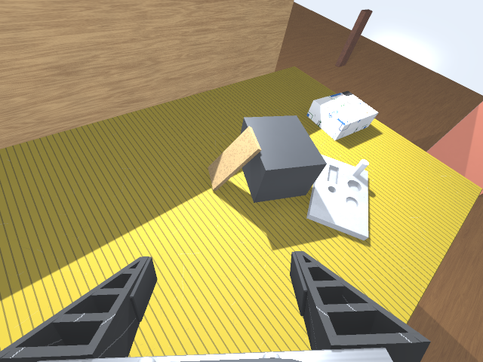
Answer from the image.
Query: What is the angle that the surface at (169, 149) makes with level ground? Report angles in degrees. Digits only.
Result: 0
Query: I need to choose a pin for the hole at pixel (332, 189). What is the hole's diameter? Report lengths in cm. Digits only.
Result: 1.6
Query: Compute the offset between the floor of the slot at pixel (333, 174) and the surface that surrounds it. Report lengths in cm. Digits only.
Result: 0.9
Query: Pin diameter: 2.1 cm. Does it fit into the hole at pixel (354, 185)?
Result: Yes
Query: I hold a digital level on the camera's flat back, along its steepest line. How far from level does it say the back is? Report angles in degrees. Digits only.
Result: 39
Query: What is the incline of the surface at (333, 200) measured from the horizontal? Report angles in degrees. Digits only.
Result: 0
